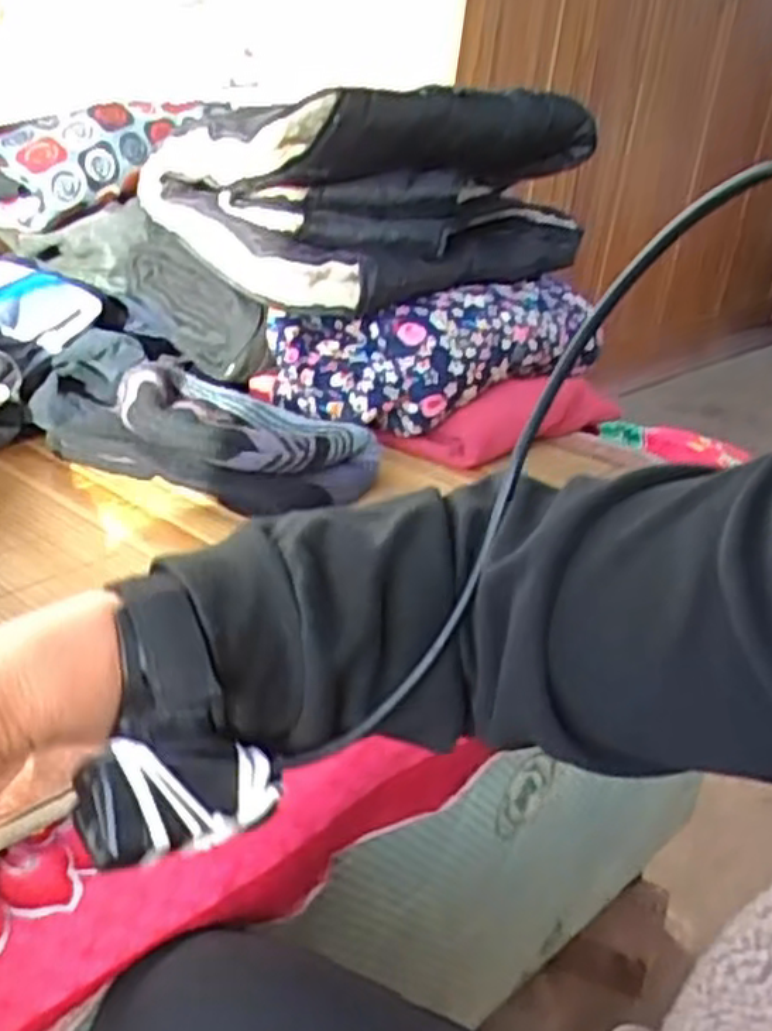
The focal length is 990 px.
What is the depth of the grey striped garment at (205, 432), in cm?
78.0
